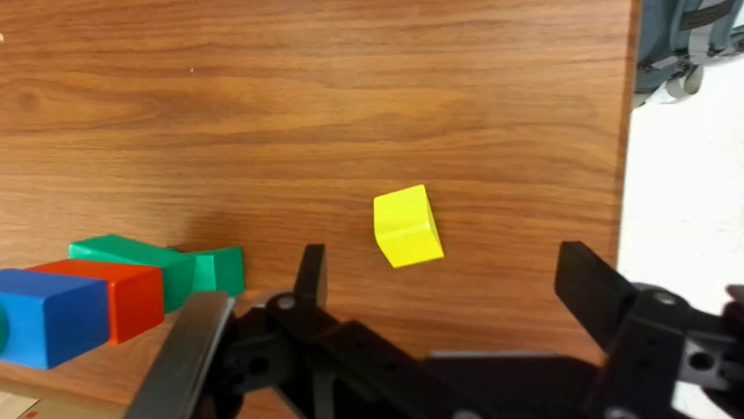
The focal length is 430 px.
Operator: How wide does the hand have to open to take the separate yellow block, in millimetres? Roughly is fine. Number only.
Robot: 31
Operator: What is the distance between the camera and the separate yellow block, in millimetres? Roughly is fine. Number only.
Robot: 212
